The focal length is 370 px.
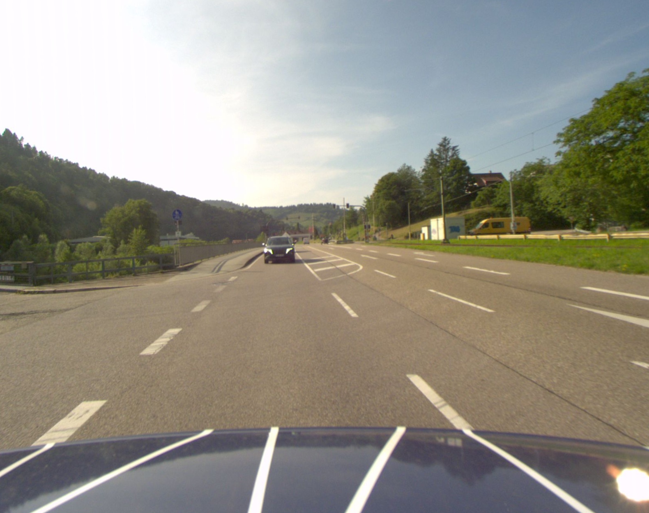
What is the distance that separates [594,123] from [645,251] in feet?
83.4

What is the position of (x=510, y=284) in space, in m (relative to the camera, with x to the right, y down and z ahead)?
(4.50, 0.66, 10.08)

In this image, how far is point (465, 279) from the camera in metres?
11.2

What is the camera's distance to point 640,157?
2874cm

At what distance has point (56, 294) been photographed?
40.6 ft

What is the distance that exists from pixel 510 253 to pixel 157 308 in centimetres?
1502

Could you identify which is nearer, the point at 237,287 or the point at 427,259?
the point at 237,287

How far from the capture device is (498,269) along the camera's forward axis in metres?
13.3

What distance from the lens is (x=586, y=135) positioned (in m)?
30.5

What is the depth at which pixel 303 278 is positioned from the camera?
473 inches

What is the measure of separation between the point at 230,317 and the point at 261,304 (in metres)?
1.53

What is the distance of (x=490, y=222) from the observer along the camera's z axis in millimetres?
49684

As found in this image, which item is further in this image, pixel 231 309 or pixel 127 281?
pixel 127 281

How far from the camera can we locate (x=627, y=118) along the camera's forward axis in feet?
91.5

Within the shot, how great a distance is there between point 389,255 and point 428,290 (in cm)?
1174

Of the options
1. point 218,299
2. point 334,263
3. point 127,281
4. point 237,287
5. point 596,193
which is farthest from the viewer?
point 596,193

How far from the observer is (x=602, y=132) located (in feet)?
104

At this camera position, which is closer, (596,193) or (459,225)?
(459,225)

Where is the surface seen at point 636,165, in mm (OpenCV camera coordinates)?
(22423, -6731, 30550)

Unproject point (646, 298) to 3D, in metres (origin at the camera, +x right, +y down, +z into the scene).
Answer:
(5.99, 0.76, 8.06)

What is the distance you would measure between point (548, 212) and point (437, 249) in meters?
73.1

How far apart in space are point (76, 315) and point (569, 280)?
1233cm

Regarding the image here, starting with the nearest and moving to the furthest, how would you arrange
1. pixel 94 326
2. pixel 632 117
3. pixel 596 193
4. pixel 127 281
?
pixel 94 326, pixel 127 281, pixel 632 117, pixel 596 193
